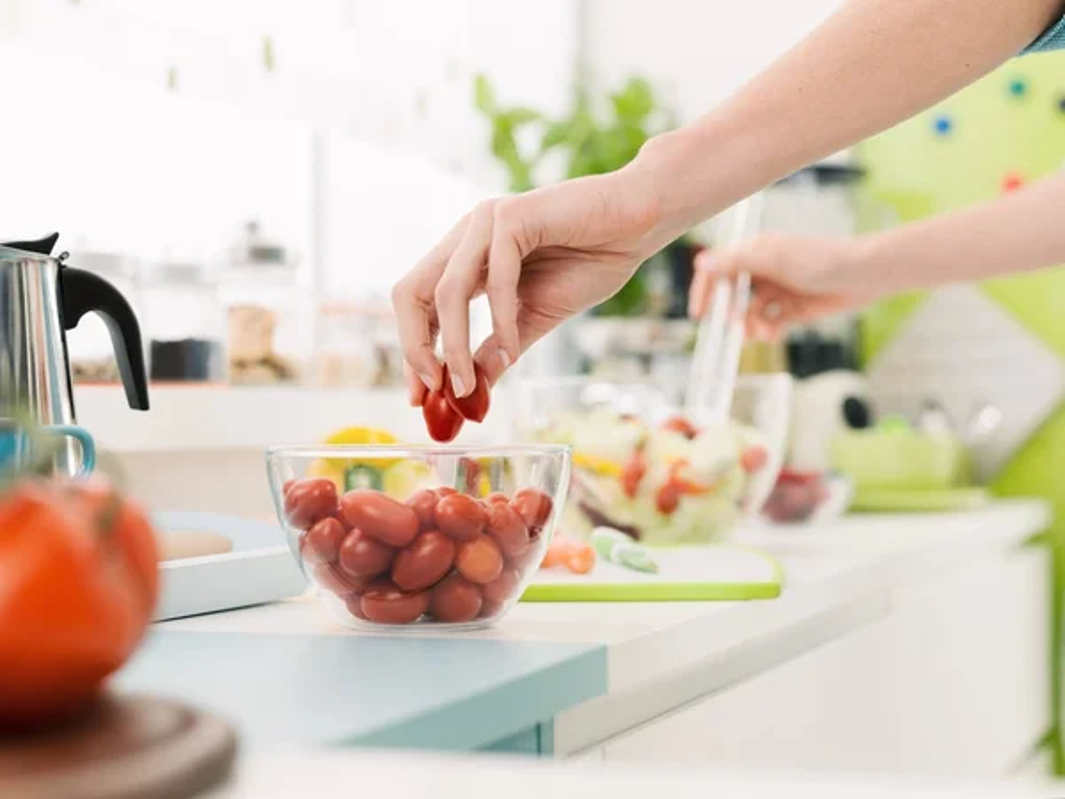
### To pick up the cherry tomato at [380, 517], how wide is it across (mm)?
Approx. 23 mm

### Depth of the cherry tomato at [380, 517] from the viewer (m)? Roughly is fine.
Approx. 1.22 m

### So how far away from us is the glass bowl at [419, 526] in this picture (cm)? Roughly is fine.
Approx. 123 cm

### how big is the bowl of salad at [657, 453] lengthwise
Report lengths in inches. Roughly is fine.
Approx. 8 in

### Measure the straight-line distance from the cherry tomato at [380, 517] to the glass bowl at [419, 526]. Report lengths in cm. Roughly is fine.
Approx. 2 cm

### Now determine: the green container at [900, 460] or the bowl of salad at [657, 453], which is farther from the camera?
The green container

